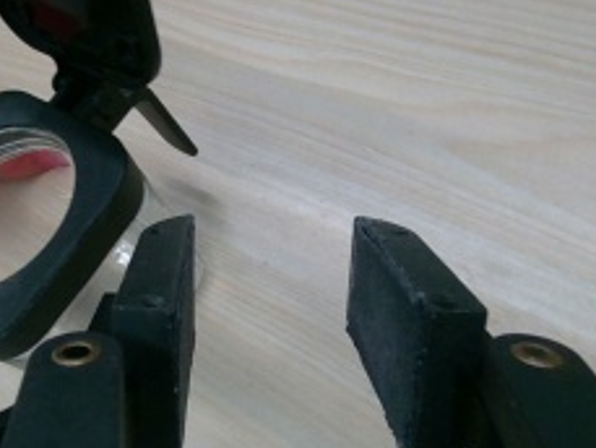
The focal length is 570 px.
The depth of the black collar at [6, 227] is 26 centimeters.
Measured from the camera, the closer of point [391, 425] and point [240, 405] is point [391, 425].
By my estimate, point [27, 277] is 14 centimeters from the camera.
